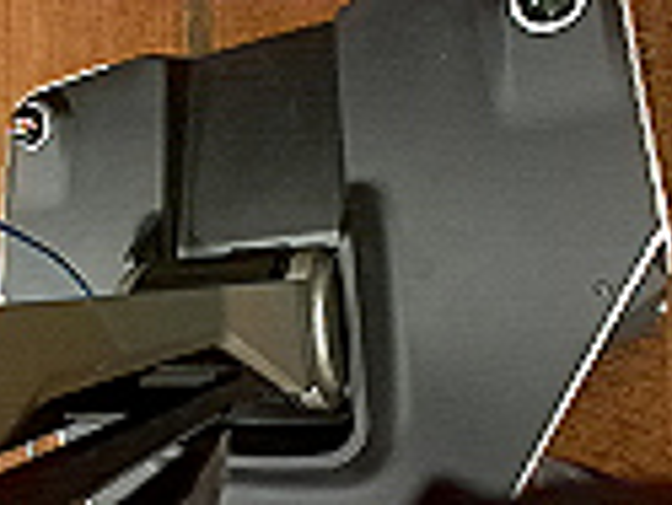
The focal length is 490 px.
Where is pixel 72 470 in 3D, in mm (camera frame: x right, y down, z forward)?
(-80, 67, 143)

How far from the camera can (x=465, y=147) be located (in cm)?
38.8

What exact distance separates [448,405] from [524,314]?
3.39 inches

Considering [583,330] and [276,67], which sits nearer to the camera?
[583,330]

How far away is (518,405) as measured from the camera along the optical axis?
1.164 ft

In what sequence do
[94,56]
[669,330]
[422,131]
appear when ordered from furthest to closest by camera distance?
[94,56] > [669,330] > [422,131]

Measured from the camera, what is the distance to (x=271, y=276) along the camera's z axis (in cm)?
35.8

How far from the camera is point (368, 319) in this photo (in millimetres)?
375

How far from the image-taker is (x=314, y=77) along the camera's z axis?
464 millimetres

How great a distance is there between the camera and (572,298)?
0.357 metres

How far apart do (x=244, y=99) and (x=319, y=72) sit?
8.4 centimetres

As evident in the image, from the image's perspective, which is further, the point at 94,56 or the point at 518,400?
the point at 94,56

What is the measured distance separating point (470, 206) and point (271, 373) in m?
0.198

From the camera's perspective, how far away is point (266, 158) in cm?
47.2

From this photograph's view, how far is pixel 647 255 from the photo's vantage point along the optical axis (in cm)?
34.8

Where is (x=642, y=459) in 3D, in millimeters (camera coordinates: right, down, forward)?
(370, 252, 613)

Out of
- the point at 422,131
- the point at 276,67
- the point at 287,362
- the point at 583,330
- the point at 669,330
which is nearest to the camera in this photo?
the point at 287,362

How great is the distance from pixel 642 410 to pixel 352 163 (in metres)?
0.491

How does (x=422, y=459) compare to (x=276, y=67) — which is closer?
(x=422, y=459)

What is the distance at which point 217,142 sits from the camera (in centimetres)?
49.5

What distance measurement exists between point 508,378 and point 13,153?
1.871 ft

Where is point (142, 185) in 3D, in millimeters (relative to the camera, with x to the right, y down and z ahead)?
(-198, -69, 486)

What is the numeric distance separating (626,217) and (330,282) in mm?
214
